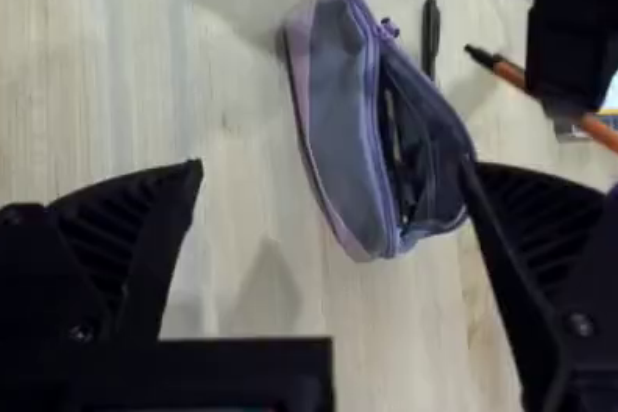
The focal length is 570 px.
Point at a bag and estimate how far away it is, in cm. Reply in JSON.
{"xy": [409, 206], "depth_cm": 47.7}
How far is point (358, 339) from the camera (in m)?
0.482
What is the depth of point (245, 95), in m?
0.476
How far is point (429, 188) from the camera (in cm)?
47.3
